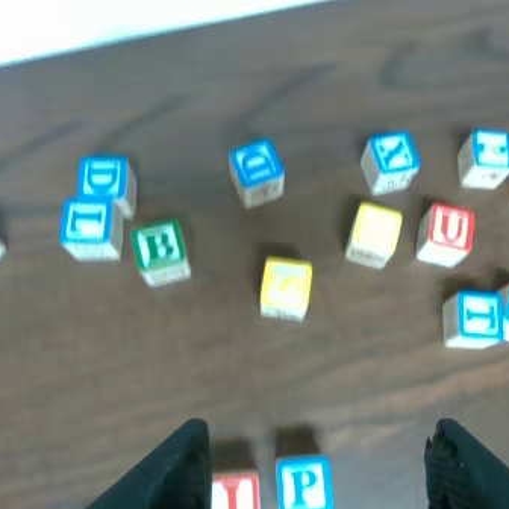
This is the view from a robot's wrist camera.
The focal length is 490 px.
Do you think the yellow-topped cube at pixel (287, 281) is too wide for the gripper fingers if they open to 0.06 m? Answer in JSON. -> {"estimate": false}
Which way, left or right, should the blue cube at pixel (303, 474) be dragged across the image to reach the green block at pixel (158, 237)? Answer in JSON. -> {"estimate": "left"}
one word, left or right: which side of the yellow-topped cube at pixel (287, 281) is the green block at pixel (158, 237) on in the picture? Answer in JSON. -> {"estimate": "left"}
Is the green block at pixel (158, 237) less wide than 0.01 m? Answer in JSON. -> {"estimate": false}
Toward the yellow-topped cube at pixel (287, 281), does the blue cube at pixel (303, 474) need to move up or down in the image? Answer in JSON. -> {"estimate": "up"}
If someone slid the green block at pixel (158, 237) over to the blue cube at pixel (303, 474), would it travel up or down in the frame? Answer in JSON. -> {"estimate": "down"}
